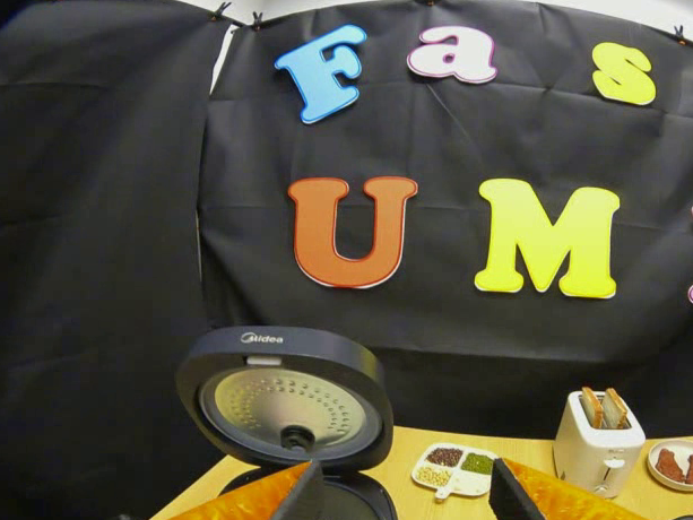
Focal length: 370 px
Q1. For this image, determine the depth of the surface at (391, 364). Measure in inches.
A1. From where the picture was taken, the surface at (391, 364) is about 32.2 inches away.

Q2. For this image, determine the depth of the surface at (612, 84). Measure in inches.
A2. From where the picture was taken, the surface at (612, 84) is about 24.9 inches away.

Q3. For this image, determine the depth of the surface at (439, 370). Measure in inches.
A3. From where the picture was taken, the surface at (439, 370) is about 31.0 inches away.

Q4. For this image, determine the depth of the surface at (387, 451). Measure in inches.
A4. From where the picture was taken, the surface at (387, 451) is about 13.9 inches away.

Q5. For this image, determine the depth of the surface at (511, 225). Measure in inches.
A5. From where the picture was taken, the surface at (511, 225) is about 29.8 inches away.

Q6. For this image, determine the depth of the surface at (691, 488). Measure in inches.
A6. From where the picture was taken, the surface at (691, 488) is about 11.1 inches away.

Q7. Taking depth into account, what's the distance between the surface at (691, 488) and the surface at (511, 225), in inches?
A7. As the crow flies, the surface at (691, 488) to the surface at (511, 225) is 30.0 inches.

